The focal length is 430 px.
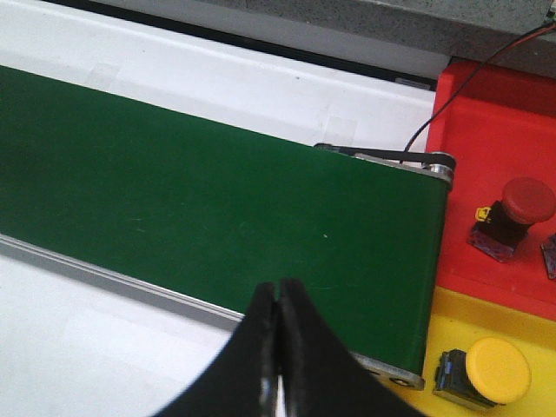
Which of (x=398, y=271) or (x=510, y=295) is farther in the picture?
(x=510, y=295)

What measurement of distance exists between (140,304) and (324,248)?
0.165m

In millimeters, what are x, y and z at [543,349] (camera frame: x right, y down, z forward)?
(207, 117, 333)

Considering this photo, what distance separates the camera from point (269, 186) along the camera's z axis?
1.094 feet

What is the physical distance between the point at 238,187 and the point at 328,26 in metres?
0.215

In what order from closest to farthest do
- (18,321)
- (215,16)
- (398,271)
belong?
1. (398,271)
2. (18,321)
3. (215,16)

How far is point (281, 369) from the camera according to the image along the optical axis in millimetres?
93

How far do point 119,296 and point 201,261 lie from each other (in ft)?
0.347

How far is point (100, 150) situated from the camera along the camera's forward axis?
35.2 centimetres

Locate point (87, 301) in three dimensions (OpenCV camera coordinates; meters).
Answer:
(-0.157, 0.085, 0.360)

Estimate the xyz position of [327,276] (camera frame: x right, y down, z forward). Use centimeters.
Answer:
(3.6, 5.4, 29.7)

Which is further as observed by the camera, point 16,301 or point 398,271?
point 16,301

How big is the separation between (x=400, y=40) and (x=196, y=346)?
34.1cm

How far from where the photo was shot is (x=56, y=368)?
33.3 centimetres

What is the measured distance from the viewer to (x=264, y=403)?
0.063 meters

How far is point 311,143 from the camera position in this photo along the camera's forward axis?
0.439 meters

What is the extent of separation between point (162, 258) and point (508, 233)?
0.266 meters

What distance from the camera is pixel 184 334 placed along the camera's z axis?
1.136ft

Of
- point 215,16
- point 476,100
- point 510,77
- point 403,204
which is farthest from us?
point 215,16

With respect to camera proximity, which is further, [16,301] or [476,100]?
[476,100]

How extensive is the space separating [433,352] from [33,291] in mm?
331

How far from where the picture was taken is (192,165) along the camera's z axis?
1.127ft

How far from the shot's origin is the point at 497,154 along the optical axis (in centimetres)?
42.5
